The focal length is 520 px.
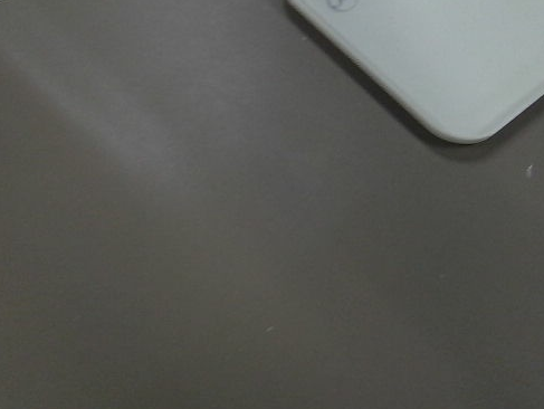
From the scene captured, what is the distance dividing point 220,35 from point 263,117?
3.37 inches

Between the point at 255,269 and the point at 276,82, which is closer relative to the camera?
the point at 255,269

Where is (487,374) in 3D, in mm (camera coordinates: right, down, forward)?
(131, 103, 311)

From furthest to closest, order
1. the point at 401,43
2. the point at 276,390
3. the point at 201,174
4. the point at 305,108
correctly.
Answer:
the point at 401,43 → the point at 305,108 → the point at 201,174 → the point at 276,390

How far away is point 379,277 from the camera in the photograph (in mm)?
335

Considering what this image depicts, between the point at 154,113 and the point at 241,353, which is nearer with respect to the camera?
the point at 241,353

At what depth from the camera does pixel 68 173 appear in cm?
36.0

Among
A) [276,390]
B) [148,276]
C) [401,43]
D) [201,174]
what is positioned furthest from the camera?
[401,43]

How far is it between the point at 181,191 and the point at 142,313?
86mm

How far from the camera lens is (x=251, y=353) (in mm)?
312

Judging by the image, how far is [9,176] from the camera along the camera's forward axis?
358mm

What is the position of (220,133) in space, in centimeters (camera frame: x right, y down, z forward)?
(-3.7, -5.2, 37.9)

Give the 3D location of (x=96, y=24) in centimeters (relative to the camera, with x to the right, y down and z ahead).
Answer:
(-14.0, -14.4, 42.0)

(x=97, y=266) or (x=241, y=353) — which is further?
(x=97, y=266)

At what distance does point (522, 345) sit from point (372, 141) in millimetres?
169

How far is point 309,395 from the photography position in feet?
0.993

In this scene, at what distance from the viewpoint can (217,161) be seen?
36.9 centimetres

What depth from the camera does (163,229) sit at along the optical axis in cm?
34.5

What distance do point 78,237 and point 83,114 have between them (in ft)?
0.318

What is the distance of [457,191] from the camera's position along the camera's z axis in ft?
1.197

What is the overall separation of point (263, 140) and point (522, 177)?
189 mm

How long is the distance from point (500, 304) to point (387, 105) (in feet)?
0.541

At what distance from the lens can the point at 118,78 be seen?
397 mm
